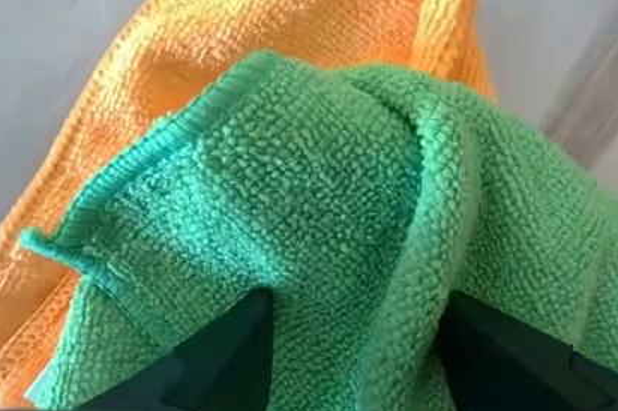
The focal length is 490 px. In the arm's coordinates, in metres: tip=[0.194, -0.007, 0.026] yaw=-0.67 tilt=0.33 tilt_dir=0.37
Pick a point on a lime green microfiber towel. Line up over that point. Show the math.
Lime green microfiber towel: at (339, 191)
Going straight down, the gripper lands at: (358, 310)
Offset right in the image ≈ -0.007 m
Offset up in the image ≈ 0.026 m
Image right, in the arm's axes = (cos(yaw), sin(yaw)) = (cos(-0.67), sin(-0.67)) = (0.784, -0.621)
Image up, in the arm's axes = (-sin(yaw), cos(yaw)) = (0.621, 0.784)
Move = offset right * image right + offset up * image up = -0.007 * (0.784, -0.621) + 0.026 * (0.621, 0.784) = (0.011, 0.025) m
New position = tip + move = (0.194, -0.007) + (0.011, 0.025) = (0.205, 0.018) m
Length of the move = sqrt(0.011^2 + 0.025^2) = 0.027 m
Lined up to begin with (within 0.02 m)? 0.027 >= 0.02, so no
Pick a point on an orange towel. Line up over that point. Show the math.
Orange towel: at (204, 41)
Going straight down, the gripper lands at: (358, 310)
Offset right in the image ≈ -0.033 m
Offset up in the image ≈ 0.063 m
Image right, in the arm's axes = (cos(yaw), sin(yaw)) = (cos(-0.67), sin(-0.67)) = (0.784, -0.621)
Image up, in the arm's axes = (-sin(yaw), cos(yaw)) = (0.621, 0.784)
Move = offset right * image right + offset up * image up = -0.033 * (0.784, -0.621) + 0.063 * (0.621, 0.784) = (0.013, 0.070) m
New position = tip + move = (0.194, -0.007) + (0.013, 0.070) = (0.207, 0.063) m
Length of the move = sqrt(0.013^2 + 0.070^2) = 0.071 m
Lined up to begin with (within 0.02 m)? 0.071 >= 0.02, so no
